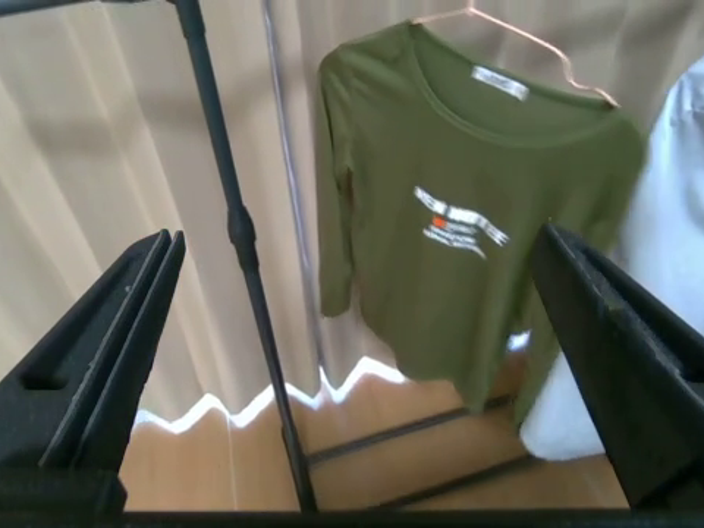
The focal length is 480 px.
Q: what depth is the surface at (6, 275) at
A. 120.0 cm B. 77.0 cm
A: B
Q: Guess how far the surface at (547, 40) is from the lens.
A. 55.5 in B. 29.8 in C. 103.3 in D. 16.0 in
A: B
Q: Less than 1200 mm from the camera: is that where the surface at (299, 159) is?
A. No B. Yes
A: B
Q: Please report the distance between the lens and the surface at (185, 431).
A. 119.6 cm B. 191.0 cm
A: A
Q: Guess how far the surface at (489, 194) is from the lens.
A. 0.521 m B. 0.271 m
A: A
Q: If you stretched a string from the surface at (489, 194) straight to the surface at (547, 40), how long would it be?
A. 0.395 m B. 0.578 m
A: A
